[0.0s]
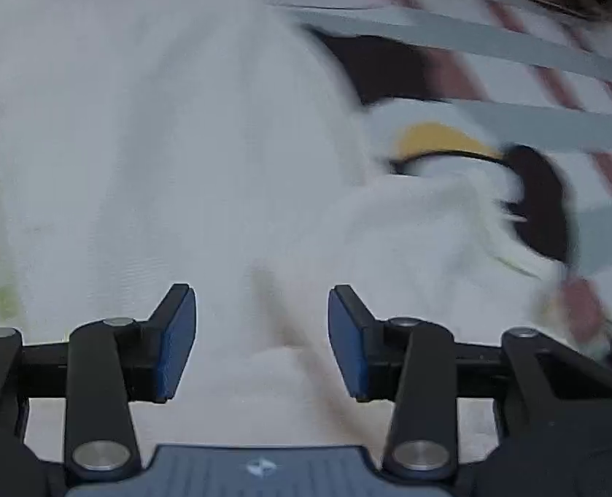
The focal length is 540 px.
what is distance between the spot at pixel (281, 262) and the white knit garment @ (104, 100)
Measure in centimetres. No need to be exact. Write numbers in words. Thirteen centimetres.
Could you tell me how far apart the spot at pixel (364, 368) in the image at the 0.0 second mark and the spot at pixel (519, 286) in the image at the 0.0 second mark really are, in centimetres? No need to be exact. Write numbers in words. Twenty-nine centimetres.
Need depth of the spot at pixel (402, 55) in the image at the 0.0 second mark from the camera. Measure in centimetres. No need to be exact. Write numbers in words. Forty-six centimetres.
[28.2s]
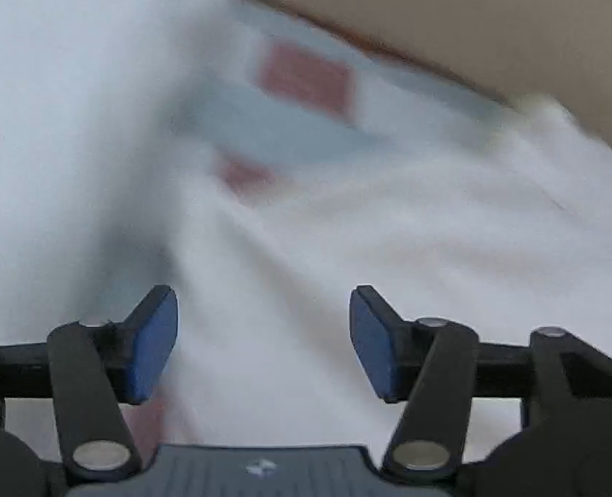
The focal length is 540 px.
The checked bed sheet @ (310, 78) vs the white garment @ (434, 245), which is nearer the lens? The white garment.
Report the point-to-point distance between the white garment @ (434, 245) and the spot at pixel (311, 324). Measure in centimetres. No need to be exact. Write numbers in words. Seven centimetres.
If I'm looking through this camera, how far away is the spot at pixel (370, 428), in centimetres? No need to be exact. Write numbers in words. Twenty-one centimetres.
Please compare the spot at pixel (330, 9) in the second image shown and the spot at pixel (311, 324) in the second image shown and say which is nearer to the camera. The spot at pixel (311, 324) in the second image shown.
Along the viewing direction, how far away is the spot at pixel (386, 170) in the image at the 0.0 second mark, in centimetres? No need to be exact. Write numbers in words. Thirty-seven centimetres.
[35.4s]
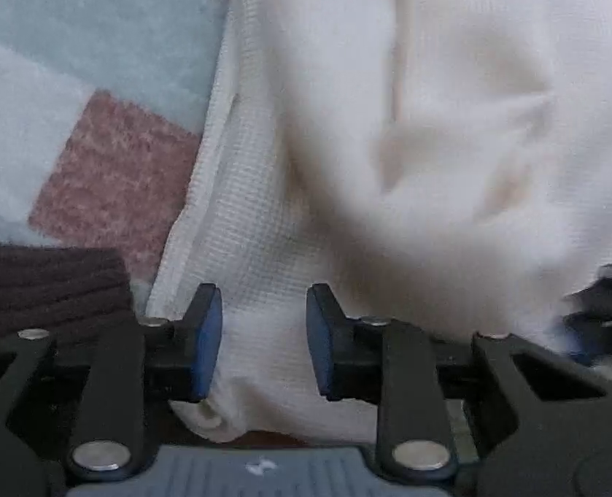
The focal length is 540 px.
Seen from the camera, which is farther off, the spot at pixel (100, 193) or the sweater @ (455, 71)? The sweater @ (455, 71).
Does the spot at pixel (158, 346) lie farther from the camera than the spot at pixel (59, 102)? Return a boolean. False
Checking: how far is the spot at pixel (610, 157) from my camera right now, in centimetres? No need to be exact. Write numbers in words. Twenty-one centimetres.
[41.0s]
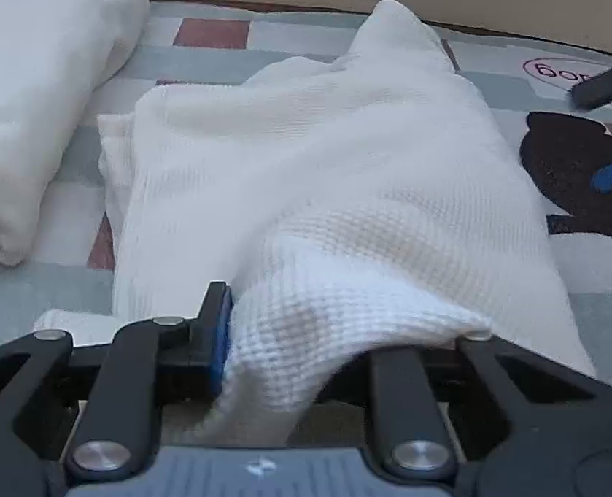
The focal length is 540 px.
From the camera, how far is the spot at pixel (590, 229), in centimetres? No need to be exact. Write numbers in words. Thirty-five centimetres.
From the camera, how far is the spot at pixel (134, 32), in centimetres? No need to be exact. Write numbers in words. Forty-four centimetres.
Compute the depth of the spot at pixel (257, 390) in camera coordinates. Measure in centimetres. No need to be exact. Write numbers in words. Ten centimetres.
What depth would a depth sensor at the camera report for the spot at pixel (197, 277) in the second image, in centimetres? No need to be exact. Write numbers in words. Twenty-three centimetres.
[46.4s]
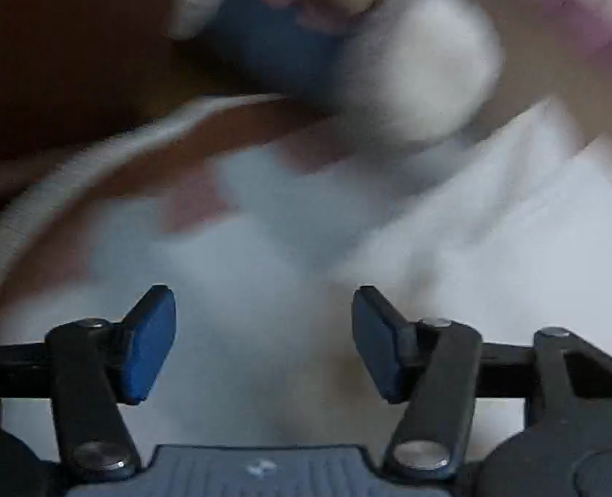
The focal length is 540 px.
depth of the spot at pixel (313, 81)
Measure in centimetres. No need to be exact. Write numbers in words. Thirty-eight centimetres.
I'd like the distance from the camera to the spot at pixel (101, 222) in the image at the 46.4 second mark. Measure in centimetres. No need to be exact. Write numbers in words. Twenty-five centimetres.
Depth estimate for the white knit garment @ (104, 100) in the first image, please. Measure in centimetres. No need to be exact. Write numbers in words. Twenty-eight centimetres.
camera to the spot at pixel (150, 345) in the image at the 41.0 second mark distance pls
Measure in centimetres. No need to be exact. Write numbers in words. Nine centimetres.
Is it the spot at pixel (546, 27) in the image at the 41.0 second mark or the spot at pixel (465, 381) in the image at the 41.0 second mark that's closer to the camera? The spot at pixel (465, 381) in the image at the 41.0 second mark.
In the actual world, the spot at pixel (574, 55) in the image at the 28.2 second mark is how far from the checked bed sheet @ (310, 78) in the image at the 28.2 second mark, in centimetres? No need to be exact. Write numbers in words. Twenty-two centimetres.
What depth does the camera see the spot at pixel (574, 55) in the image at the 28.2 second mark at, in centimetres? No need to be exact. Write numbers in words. Thirty-eight centimetres.
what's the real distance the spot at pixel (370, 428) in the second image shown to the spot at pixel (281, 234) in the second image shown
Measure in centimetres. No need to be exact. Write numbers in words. Nine centimetres.
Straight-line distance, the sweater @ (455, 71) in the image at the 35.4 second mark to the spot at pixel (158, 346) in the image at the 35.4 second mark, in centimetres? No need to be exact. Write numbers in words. Seventeen centimetres.
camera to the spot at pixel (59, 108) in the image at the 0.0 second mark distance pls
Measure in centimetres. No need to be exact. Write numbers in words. Twenty-seven centimetres.
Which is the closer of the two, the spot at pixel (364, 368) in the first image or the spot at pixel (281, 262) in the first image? The spot at pixel (364, 368) in the first image.
